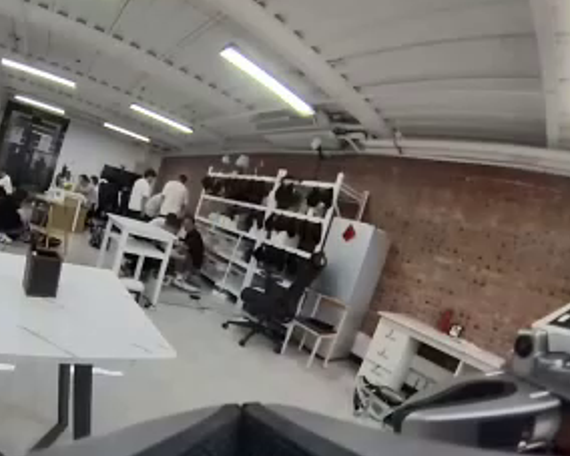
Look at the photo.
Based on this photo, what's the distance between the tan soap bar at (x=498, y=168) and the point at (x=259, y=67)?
I'd need a view that shows the tan soap bar, and this one doesn't.
Range to the pen holder at (x=45, y=270)?
about 0.6m
